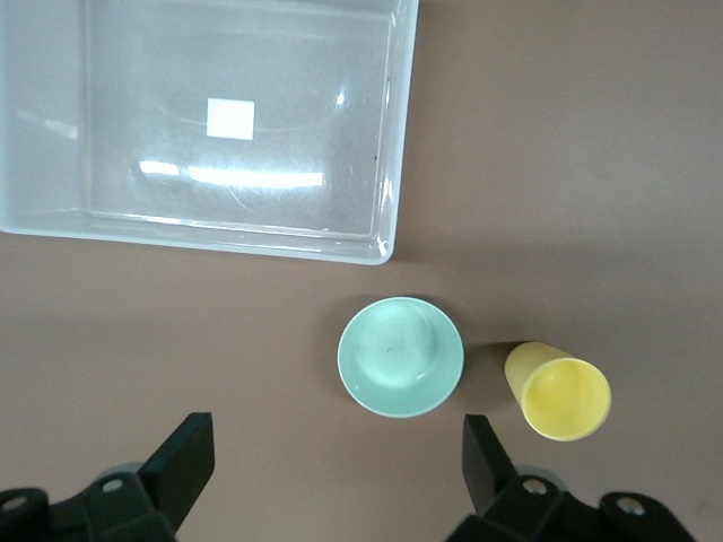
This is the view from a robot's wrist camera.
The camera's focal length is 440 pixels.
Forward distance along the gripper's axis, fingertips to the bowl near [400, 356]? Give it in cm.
28.7 cm
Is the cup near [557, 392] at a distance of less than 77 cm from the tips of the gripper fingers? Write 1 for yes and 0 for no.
1
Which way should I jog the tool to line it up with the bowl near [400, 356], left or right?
right
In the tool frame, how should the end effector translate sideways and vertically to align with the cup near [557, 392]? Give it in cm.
right 19.8 cm / down 7.4 cm
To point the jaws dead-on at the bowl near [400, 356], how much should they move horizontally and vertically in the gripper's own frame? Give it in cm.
right 4.7 cm / down 4.6 cm
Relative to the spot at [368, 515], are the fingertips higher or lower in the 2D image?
higher
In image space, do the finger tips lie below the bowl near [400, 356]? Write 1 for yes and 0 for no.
1
